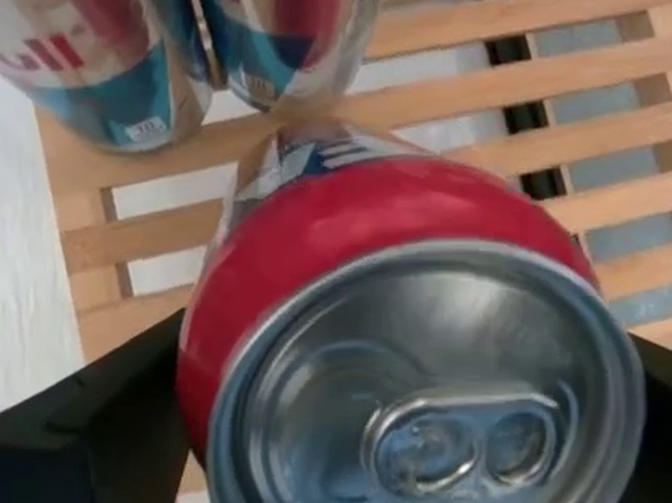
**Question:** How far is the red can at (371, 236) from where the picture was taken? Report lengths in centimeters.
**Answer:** About 6.6 cm.

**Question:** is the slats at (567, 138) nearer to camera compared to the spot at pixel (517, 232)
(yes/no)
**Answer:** No.

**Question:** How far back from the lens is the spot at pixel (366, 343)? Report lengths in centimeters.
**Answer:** About 6.7 cm.

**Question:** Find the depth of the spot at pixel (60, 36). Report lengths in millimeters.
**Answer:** About 99 mm.

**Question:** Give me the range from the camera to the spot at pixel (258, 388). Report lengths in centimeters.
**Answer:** About 6.6 cm.

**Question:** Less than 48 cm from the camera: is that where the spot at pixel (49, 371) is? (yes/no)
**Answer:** Yes.

